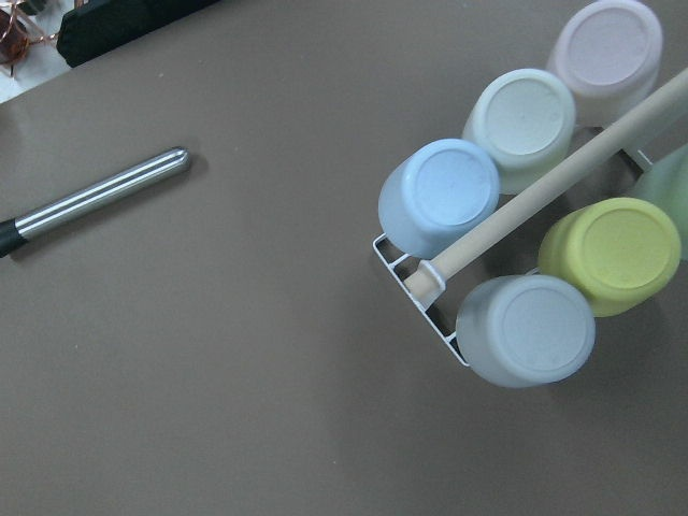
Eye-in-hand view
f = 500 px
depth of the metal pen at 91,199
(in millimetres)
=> Roughly 471 mm from the viewpoint.
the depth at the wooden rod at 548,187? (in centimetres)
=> Its depth is about 26.7 cm.
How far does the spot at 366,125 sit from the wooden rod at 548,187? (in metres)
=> Just about 0.239 m.
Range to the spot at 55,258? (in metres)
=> Approximately 0.483 m.
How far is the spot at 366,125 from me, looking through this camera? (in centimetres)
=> 47.0 cm or so.
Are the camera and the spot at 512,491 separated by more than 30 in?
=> no
